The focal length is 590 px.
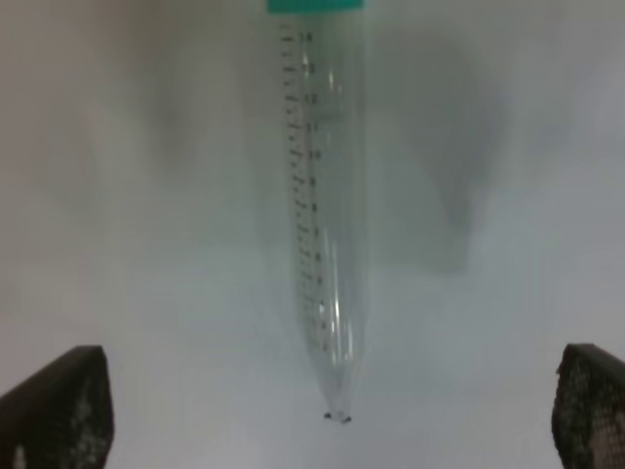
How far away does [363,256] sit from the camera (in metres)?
0.161

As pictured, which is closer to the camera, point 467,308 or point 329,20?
point 329,20

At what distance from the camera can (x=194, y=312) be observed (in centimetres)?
16.8

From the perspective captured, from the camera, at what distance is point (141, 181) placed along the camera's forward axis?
0.509 feet

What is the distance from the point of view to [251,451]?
18.3 centimetres

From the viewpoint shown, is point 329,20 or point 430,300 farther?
point 430,300

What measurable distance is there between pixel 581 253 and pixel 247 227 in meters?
0.090

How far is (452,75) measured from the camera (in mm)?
144

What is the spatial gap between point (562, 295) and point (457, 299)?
2.9 centimetres

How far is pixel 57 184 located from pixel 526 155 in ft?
0.394

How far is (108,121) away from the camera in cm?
14.9

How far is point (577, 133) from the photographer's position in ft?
0.488

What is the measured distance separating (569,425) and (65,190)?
0.423ft

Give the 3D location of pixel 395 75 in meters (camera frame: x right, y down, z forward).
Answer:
(0.020, -0.039, 0.145)

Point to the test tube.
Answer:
(322, 225)

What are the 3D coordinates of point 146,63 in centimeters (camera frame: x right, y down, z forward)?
(-4.0, -4.2, 14.4)

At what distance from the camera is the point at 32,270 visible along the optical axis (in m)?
0.163
